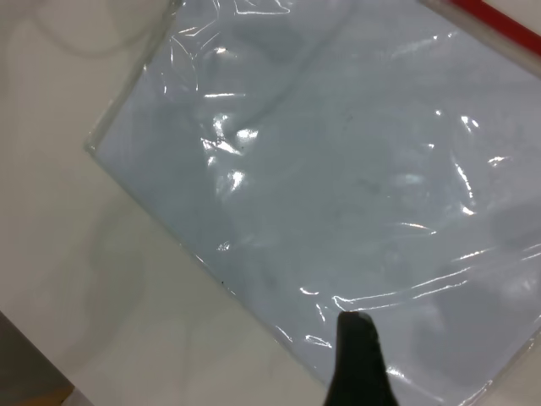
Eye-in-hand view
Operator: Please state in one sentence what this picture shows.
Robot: The picture shows a clear plastic bag with a red strip along one edge, lying on a pale surface with a flat, light grey or white sheet visible through it.
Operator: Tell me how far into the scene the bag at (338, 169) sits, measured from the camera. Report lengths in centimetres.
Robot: 32.1
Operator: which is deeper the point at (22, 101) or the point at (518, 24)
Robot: point at (22, 101)
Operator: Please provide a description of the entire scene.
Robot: A transparent plastic bag lies at an angle on a pale, smooth surface, with bright reflections on its wrinkles and a red strip near the upper right corner. A pale, flat sheet is visible through the plastic. A dark gripper finger extends from the bottom edge, and a darker area with a patch of brown appears beyond the surface at the lower left.
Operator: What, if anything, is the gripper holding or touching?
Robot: Nothing is clearly held; contact is uncertain.
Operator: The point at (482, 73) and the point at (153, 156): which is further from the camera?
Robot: point at (153, 156)
